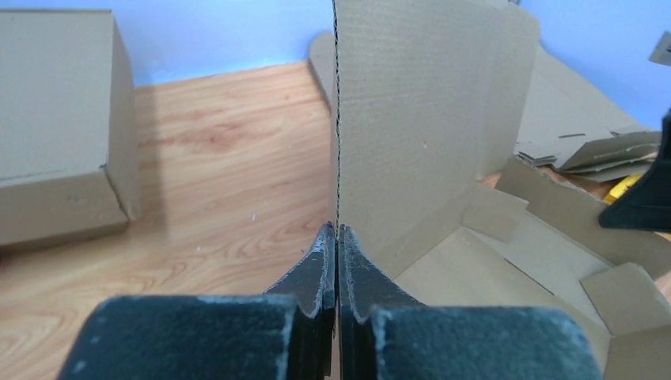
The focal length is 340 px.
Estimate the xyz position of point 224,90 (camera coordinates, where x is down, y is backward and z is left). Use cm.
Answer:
(-15.7, -52.3, 18.0)

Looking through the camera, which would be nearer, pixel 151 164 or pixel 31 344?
pixel 31 344

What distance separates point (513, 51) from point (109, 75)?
0.358 meters

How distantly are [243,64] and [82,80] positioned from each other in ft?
1.013

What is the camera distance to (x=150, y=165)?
404 mm

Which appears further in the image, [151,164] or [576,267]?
[151,164]

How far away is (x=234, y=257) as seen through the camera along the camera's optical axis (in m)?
0.341

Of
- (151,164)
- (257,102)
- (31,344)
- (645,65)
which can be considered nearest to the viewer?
(31,344)

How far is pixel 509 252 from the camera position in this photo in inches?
14.34

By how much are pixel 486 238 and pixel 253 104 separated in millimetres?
368

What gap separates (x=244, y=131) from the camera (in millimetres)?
467

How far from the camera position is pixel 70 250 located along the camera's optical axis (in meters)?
0.321

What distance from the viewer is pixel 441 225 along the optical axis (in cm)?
33.2

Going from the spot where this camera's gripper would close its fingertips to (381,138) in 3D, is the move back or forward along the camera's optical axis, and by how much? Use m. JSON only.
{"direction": "forward", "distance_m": 0.041}

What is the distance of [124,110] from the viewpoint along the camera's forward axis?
339mm

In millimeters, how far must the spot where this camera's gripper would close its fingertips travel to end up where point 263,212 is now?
249

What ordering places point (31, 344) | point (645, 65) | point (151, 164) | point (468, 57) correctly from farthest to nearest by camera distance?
point (645, 65)
point (151, 164)
point (31, 344)
point (468, 57)

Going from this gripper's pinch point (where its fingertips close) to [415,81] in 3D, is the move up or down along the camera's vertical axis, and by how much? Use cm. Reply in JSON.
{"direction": "up", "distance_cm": 8.1}

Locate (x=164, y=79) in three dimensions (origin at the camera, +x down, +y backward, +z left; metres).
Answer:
(-0.174, -0.522, 0.273)

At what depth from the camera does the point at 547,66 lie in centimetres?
71.7

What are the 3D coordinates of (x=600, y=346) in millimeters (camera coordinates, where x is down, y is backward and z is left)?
(143, -314, -240)

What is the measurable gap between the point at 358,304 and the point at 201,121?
1.508 feet

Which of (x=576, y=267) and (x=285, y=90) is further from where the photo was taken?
(x=285, y=90)

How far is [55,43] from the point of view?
327 millimetres

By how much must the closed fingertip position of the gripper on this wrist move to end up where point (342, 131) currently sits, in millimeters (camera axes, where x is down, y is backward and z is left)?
(-47, -13, -2)

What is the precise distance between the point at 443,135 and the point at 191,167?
30.2cm

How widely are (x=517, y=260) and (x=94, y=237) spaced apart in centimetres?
42.9
